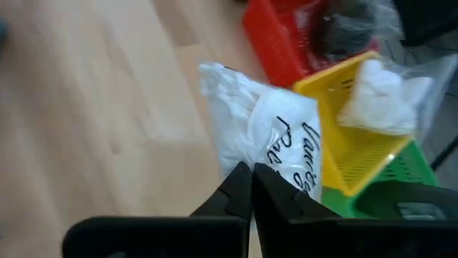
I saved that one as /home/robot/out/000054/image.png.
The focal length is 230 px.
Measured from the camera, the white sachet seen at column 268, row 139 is 11.0 cm away.
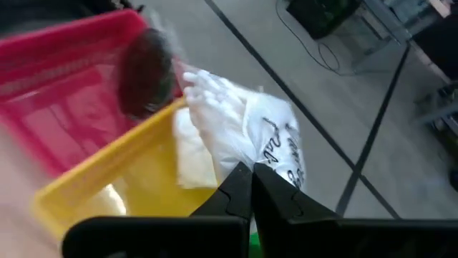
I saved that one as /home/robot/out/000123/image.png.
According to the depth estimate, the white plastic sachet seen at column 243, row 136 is 11.2 cm from the camera.
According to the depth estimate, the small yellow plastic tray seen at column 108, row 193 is 21.1 cm from the camera.
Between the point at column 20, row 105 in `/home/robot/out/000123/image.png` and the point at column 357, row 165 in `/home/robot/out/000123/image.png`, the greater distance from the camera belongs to the point at column 357, row 165 in `/home/robot/out/000123/image.png`.
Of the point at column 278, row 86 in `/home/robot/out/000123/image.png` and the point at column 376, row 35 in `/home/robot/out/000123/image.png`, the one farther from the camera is the point at column 376, row 35 in `/home/robot/out/000123/image.png`.
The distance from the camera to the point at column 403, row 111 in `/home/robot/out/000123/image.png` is 277.3 cm.
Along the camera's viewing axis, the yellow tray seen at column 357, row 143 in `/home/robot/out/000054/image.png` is 30.1 cm out.
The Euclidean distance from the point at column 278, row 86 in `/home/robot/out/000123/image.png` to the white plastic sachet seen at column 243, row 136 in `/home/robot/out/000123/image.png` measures 179.2 cm.
